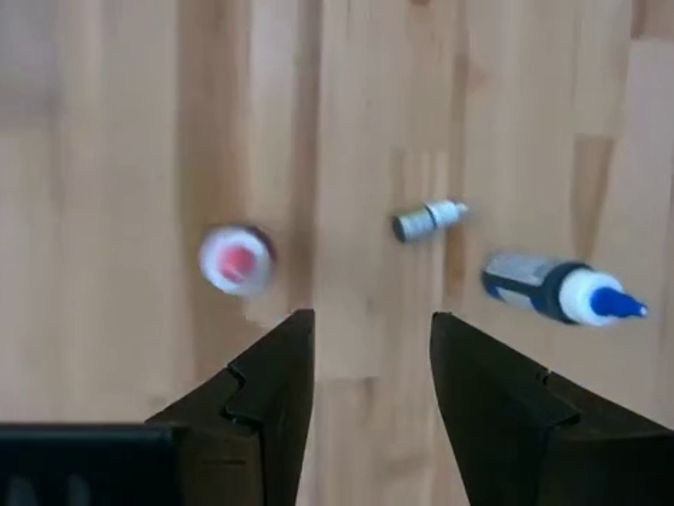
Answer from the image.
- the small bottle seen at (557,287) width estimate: 1.3 inches.
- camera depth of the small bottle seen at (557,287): 9.5 inches.
